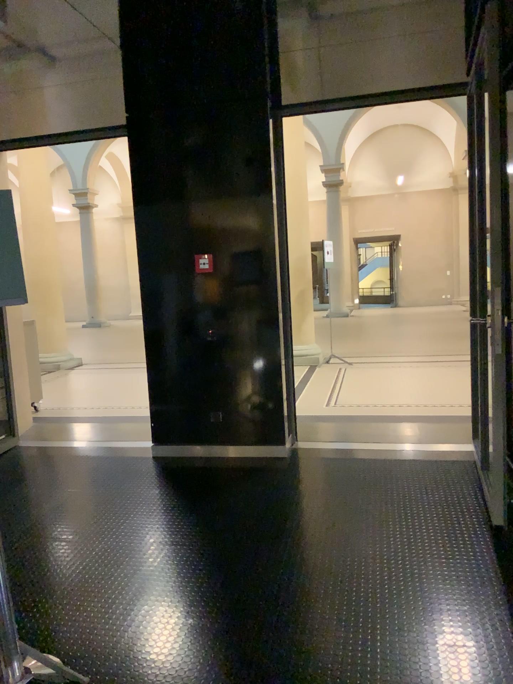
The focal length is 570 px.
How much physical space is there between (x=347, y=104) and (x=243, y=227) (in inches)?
46.7

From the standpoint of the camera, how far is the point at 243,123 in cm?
399

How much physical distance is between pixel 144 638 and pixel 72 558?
83 centimetres

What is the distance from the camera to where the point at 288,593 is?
2.54 m

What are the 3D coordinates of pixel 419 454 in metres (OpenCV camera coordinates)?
(1.26, 0.92, 4.34)

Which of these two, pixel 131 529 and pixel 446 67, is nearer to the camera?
pixel 131 529

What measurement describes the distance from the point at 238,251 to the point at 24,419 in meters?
2.23

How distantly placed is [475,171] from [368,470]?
2.02m

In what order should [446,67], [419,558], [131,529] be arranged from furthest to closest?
[446,67] > [131,529] > [419,558]

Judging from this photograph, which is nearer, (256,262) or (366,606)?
(366,606)

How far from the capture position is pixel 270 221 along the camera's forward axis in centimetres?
402

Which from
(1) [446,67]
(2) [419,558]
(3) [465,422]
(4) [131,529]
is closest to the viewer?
(2) [419,558]

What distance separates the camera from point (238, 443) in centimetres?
455

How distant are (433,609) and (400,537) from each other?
1.90 feet

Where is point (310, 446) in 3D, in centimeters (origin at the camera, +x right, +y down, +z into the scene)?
(45, 93, 472)

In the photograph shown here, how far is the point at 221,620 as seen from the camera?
2398 mm

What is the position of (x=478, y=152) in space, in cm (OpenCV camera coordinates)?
(128, -105, 326)

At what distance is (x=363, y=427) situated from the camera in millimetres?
4848

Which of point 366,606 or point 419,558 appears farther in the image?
point 419,558

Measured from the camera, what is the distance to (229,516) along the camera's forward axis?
331cm

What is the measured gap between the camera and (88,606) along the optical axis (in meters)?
2.55

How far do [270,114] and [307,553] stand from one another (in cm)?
287

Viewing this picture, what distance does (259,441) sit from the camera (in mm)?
4504
